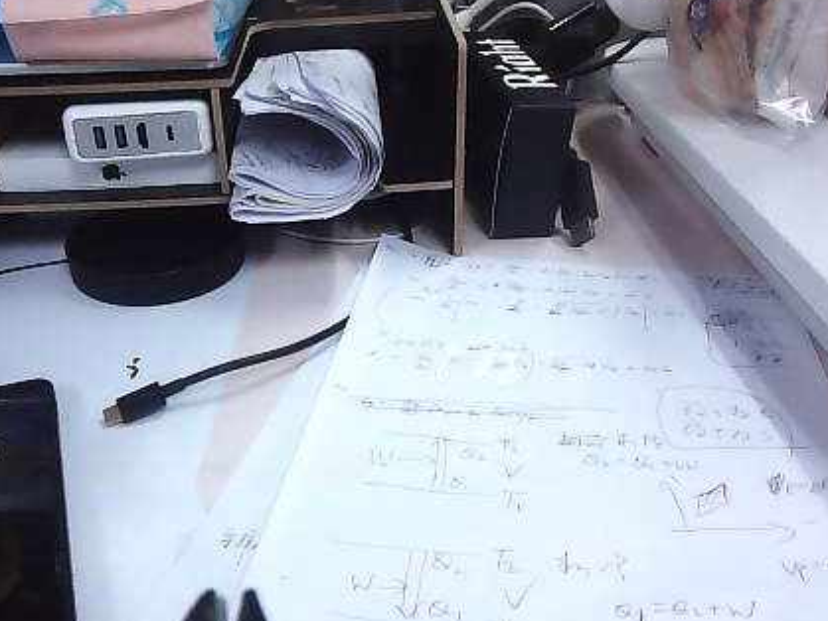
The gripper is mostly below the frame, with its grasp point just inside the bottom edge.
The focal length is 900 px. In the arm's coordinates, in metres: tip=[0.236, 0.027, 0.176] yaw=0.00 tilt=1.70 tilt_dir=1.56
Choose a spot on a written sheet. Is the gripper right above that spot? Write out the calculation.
Written sheet: pixel (578, 501)
Where the gripper would land: below the image
Error right in the image ≈ 0.090 m
Error up in the image ≈ 0.192 m
Image right, in the arm's axes = (cos(yaw), sin(yaw)) = (cos(0.00), sin(0.00)) = (1.000, 0.000)
Image up, in the arm's axes = (-sin(yaw), cos(yaw)) = (0.000, 1.000)
Move = error right × image right + error up × image up = 0.090 × (1.000, 0.000) + 0.192 × (0.000, 1.000) = (0.090, 0.192) m
Target = tip + move = (0.236, 0.027) + (0.090, 0.192) = (0.326, 0.219) m
Length of the move = √(0.090² + 0.192²) = 0.212 m
Lined up (within 0.02 m)? 0.212 ≥ 0.02, so no
